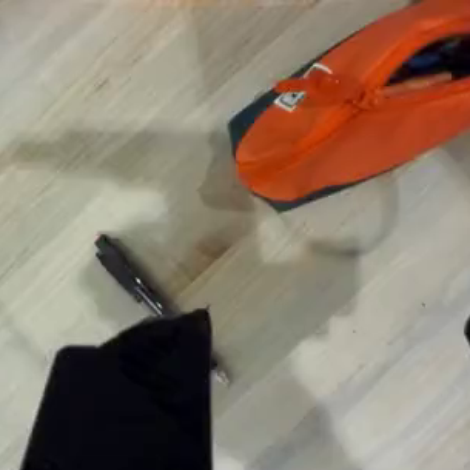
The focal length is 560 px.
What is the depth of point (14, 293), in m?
0.403
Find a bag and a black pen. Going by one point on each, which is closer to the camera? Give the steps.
Bag: pixel (435, 94), depth: about 32.3 cm
Black pen: pixel (127, 271), depth: about 40.1 cm
Compare the depths: 32.3 < 40.1
Answer: bag
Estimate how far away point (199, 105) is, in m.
0.401
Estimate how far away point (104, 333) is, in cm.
41.3
